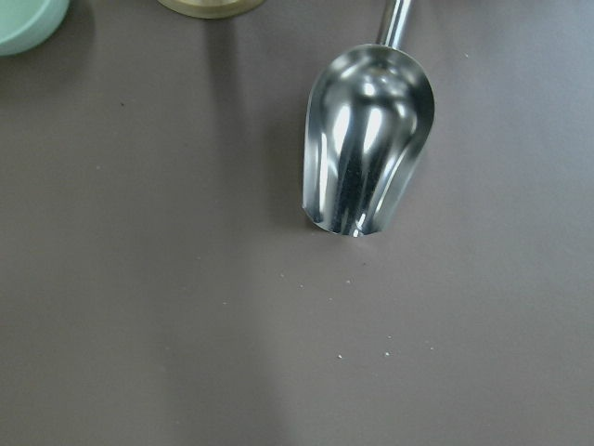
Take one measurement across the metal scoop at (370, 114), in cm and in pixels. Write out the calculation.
True size ≈ 17.1 cm
Edges: (355, 236), (381, 25)
Size in the image = √((381 − 355)² + (236 − 25)²) = 213 px
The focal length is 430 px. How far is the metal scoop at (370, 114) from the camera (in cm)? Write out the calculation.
Depth = focal length × true size / size in the image = 430 × 17.1 / 213 = 34.5 cm
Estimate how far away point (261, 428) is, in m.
0.363
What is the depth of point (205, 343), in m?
0.365
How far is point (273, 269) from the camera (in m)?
0.368
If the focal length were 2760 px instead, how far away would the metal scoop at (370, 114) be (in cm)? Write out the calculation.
Depth = focal length × true size / size in the image = 2760 × 17.1 / 213 = 221.6 cm
